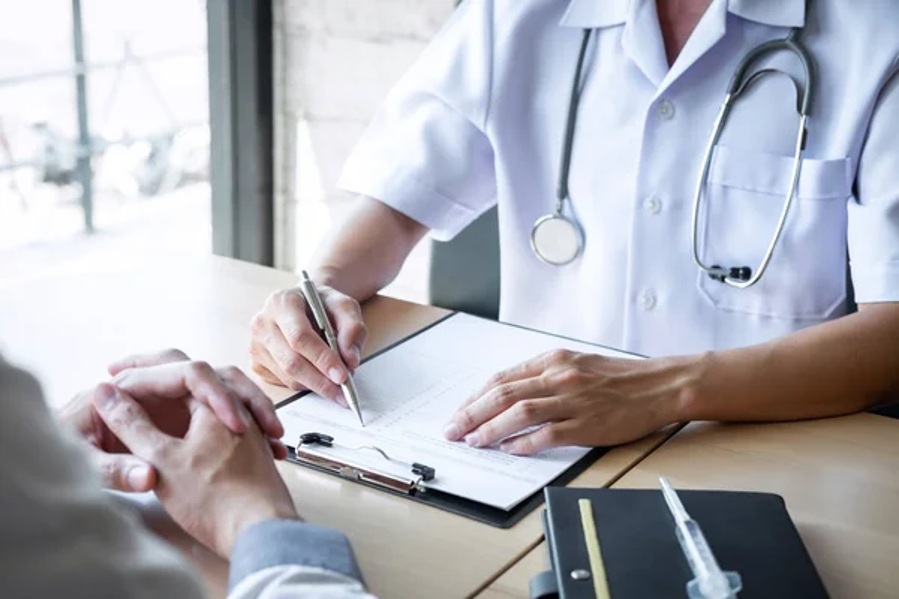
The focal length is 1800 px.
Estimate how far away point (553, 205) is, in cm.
168.0
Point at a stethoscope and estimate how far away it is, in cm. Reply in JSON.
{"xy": [567, 228], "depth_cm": 165.2}
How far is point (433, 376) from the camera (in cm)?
138.6
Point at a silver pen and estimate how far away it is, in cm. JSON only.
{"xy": [330, 340], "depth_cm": 137.9}
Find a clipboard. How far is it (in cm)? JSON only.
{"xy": [417, 470], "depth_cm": 123.2}
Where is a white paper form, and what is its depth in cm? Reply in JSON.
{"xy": [430, 402], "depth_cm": 134.0}
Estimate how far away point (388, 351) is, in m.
1.441
